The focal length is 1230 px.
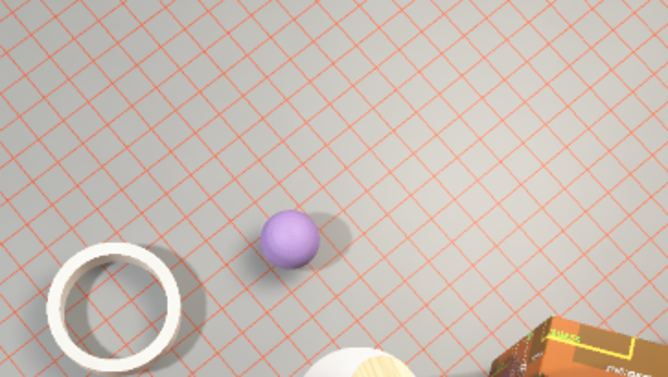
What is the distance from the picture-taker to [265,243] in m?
0.870

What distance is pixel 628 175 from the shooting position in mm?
939

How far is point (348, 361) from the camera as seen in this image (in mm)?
671

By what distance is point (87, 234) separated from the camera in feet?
2.939

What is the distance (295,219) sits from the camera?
0.869m

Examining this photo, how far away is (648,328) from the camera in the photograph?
90.6 cm

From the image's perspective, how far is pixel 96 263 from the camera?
2.901 ft

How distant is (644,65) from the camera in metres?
0.966
